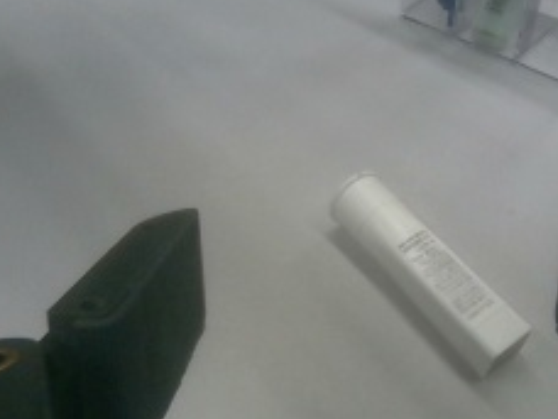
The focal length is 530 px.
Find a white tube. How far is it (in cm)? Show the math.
Position in the image: (463, 309)
Opposite edges: (343, 189), (507, 353)
Apparent size = sqrt((507 - 343)^2 + (353 - 189)^2) = 232 px
Real size ≈ 8.7 cm
Depth = focal length * real size / apparent size = 530 * 8.7 / 232 = 19.9 cm
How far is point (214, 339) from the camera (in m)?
0.200
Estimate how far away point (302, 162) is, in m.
0.259
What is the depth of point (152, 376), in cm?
7.5
